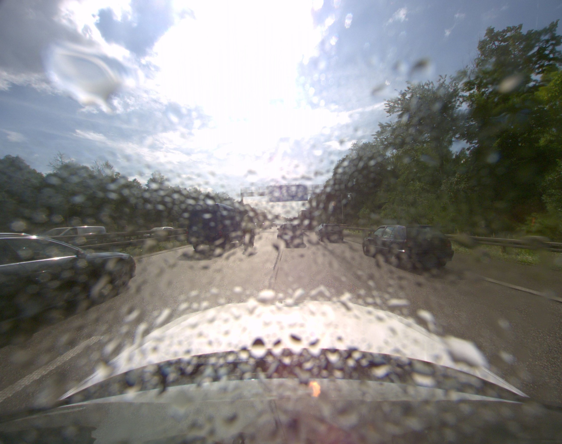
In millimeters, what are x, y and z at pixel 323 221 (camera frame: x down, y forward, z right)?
(229, 73205, 13441)

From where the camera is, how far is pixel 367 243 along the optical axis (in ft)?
30.8

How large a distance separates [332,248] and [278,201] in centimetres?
3051

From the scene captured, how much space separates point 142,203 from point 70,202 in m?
21.0

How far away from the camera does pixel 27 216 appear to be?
186 ft

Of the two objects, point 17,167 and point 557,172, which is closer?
point 557,172

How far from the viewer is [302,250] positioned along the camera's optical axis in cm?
1110

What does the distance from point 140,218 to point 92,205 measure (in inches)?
509

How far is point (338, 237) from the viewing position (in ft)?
51.5

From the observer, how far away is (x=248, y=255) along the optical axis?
990 centimetres

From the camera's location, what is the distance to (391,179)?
144 ft

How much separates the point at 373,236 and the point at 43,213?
79.2 meters

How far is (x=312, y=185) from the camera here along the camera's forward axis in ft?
139

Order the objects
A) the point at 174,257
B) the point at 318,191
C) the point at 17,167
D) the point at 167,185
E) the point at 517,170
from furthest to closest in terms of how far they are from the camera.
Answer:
1. the point at 167,185
2. the point at 17,167
3. the point at 318,191
4. the point at 517,170
5. the point at 174,257

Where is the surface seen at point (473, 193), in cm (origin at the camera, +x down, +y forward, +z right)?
(-218, 1693, 1515)

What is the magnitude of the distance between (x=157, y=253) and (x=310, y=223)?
32.7 m

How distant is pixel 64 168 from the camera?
4571cm

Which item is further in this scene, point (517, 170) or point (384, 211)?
point (384, 211)

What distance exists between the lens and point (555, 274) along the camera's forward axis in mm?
5728

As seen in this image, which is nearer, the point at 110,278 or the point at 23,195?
the point at 110,278

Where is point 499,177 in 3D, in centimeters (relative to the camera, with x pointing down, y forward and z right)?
(-297, 1466, 1496)

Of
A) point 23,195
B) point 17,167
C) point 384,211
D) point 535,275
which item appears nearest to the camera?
point 535,275

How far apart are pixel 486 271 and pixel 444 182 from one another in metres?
18.4
